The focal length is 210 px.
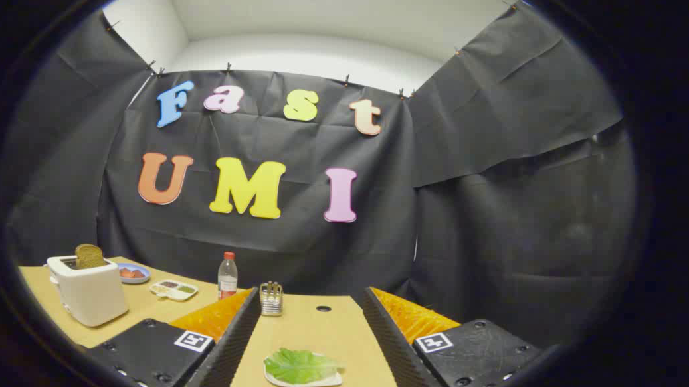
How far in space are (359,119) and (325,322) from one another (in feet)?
3.81

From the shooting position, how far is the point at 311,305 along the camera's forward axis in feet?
2.23

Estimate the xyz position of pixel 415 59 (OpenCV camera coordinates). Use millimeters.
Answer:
(757, -1520, 1629)

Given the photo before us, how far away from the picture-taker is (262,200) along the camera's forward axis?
0.97 metres

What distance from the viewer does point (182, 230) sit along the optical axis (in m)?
0.80

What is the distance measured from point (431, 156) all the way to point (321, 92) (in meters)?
0.78

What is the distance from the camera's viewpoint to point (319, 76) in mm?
1252

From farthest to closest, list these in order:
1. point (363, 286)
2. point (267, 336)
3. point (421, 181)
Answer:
1. point (421, 181)
2. point (363, 286)
3. point (267, 336)

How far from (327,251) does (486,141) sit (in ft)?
3.07

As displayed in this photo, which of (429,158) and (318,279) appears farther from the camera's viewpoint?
(429,158)

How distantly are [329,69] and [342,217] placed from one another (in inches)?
47.14

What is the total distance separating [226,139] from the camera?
967mm

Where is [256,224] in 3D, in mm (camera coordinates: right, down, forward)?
(-414, 167, 942)

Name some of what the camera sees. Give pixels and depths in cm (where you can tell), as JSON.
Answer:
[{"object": "small white tray", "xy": [325, 382]}, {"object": "blue plate", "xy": [133, 273]}, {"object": "white toaster", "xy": [88, 291]}, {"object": "red-capped bottle", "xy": [227, 275], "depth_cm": 53.6}, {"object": "small metal rack", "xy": [271, 299], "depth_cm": 57.0}, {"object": "small white divided dish", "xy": [174, 289], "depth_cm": 50.1}]

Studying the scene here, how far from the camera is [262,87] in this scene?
1.08 metres

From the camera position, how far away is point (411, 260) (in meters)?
1.06

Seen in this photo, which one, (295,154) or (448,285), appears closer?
(448,285)

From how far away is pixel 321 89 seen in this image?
1.19 meters
